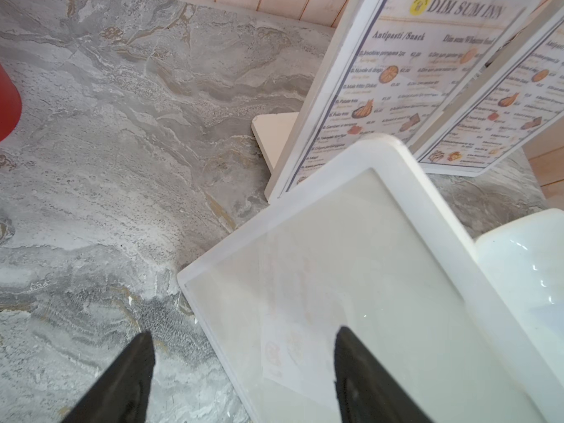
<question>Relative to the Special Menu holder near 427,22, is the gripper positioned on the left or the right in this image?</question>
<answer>left</answer>
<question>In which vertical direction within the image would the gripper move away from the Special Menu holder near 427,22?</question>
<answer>down</answer>
